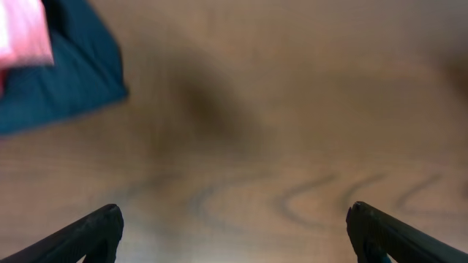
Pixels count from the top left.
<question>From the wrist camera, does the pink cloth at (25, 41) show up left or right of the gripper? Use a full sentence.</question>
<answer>The pink cloth at (25, 41) lies to the gripper's left.</answer>
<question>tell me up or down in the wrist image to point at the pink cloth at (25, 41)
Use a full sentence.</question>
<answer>Pointing the TCP at the pink cloth at (25, 41) means moving it in the image up.</answer>
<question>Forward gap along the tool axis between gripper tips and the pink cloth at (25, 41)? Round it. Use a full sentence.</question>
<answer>Looking down the gripper's axis, the fingertips are behind the pink cloth at (25, 41) by 15 centimeters.</answer>
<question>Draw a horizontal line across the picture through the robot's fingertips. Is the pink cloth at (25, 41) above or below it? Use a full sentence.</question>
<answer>In the picture, the pink cloth at (25, 41) is above the robot's fingertips.</answer>
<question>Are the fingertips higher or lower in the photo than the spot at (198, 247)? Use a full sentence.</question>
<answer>The fingertips are higher in the photo.</answer>
